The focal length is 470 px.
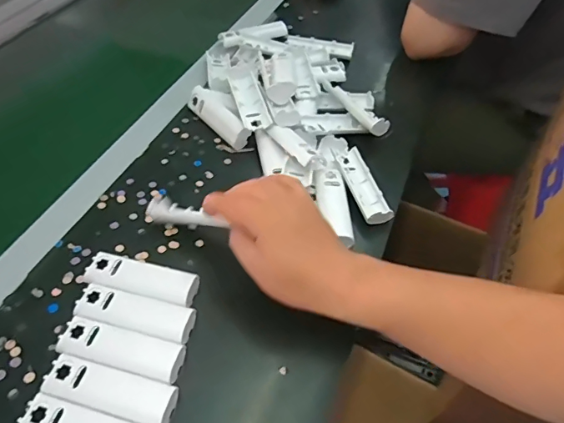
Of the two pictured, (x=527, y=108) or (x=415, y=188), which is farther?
(x=415, y=188)

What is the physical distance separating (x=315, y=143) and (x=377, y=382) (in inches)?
14.81

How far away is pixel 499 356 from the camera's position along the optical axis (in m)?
0.35

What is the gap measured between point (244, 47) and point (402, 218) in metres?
0.50

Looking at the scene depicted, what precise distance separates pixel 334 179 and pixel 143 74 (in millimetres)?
431

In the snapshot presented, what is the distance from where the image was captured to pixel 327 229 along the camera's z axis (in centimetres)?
40.7

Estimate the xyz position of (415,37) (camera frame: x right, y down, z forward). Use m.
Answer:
(0.200, -0.263, 0.715)

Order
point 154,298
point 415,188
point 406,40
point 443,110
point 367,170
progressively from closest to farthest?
point 154,298
point 367,170
point 406,40
point 443,110
point 415,188

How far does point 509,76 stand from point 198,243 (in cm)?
67.3

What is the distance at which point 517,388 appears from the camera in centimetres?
36.0

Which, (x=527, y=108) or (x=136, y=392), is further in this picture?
(x=527, y=108)

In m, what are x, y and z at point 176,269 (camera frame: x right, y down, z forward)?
(-0.100, 0.054, 0.435)

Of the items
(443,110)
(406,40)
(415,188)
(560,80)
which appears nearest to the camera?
(406,40)

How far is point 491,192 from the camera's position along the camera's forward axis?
999 millimetres

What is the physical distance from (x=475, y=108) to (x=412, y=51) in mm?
261

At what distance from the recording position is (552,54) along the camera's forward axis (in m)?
0.79

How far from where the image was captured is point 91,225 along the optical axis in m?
0.47

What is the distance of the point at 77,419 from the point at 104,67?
1.923 feet

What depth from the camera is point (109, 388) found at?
35.5cm

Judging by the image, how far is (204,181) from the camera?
530mm

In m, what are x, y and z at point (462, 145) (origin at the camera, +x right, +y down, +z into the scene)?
(0.362, -0.134, 0.963)

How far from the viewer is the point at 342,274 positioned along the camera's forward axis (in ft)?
1.22

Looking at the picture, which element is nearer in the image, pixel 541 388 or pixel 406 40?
pixel 541 388
